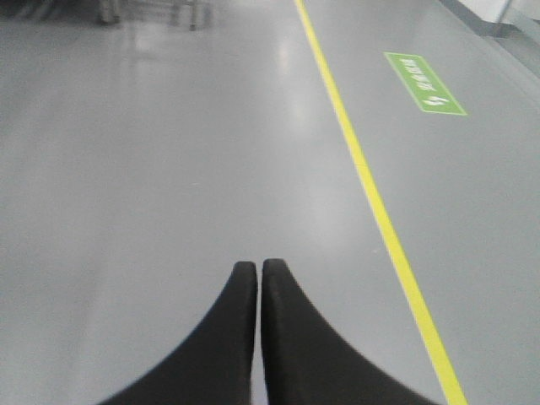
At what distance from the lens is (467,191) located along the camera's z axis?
180.0 centimetres

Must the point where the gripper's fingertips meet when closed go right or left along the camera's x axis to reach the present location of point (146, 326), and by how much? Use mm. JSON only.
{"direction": "left", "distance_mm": 268}

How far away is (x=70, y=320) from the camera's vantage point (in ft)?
3.193

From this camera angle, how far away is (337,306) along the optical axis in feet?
4.170

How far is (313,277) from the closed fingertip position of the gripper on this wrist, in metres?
1.261

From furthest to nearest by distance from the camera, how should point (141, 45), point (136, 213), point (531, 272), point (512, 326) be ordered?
point (141, 45) > point (531, 272) > point (512, 326) > point (136, 213)

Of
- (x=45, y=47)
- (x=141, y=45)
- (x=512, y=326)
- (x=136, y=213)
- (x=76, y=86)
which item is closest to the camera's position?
(x=136, y=213)

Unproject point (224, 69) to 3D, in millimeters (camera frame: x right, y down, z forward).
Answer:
(-196, -640, 2337)

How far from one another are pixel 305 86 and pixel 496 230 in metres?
1.199

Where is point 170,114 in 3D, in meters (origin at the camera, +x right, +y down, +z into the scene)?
(-0.415, -0.321, 1.928)

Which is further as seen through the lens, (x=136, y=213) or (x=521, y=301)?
(x=521, y=301)

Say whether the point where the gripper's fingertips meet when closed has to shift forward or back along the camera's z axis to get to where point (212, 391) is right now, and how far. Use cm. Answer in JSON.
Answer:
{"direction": "back", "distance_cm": 6.2}

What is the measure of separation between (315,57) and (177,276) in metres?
1.939

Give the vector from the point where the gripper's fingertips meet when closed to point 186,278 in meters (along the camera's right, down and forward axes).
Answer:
(-0.188, 0.215, 0.954)

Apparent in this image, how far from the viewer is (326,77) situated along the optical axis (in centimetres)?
244.0

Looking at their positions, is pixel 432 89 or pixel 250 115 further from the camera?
pixel 432 89

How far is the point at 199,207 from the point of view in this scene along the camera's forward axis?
1.502 m

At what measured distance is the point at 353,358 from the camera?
71 millimetres

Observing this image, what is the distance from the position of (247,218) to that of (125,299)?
579mm

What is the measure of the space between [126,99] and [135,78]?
0.211m

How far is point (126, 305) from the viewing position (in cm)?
101.1

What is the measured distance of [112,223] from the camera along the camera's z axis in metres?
1.163

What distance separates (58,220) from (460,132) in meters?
1.930

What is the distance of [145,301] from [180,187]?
60.8 centimetres

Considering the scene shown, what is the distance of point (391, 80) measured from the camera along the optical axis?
2.525 metres

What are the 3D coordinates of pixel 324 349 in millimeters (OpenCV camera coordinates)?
(11, 29, 74)

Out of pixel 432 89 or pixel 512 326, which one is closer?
pixel 512 326
